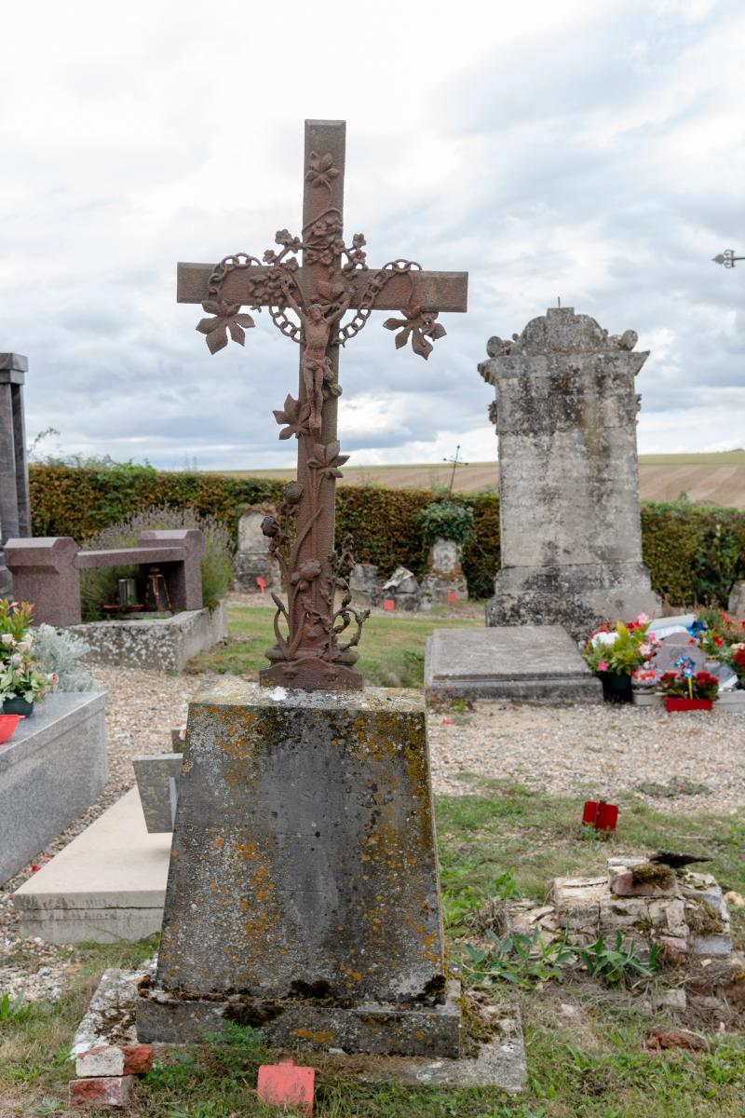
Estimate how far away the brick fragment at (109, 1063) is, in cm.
270.7
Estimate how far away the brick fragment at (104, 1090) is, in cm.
264.5
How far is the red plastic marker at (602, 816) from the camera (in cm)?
526.6
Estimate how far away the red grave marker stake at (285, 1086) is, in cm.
264.3
